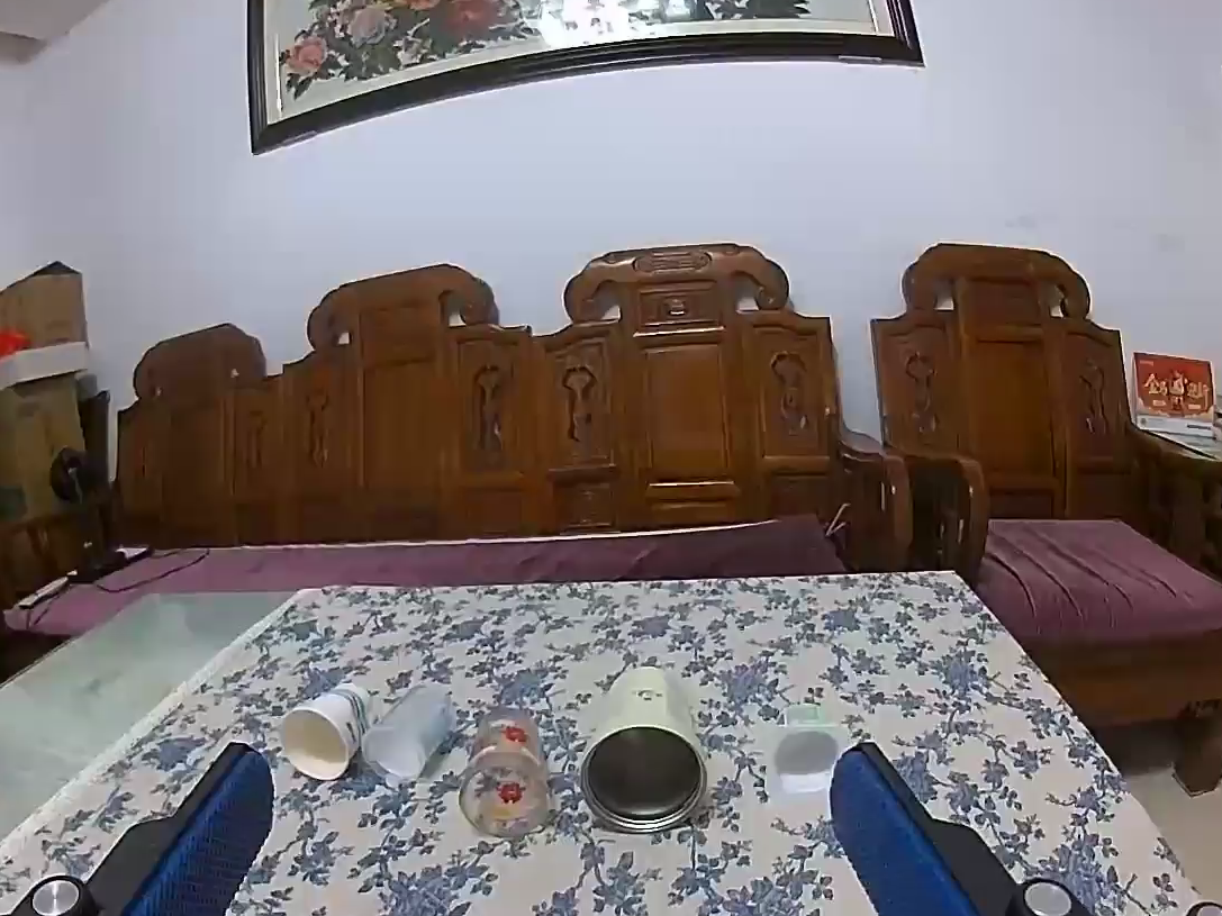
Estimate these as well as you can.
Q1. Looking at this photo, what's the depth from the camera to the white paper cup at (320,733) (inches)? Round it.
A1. 23 inches

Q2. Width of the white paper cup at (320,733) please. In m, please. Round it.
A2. 0.06 metres

